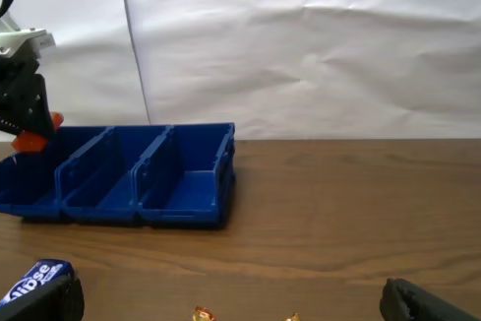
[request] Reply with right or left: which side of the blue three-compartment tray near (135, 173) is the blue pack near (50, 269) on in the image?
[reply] Left.
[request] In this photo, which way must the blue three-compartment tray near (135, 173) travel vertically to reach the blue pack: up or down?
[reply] Down.
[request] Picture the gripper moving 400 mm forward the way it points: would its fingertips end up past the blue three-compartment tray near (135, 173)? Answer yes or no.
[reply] Yes.
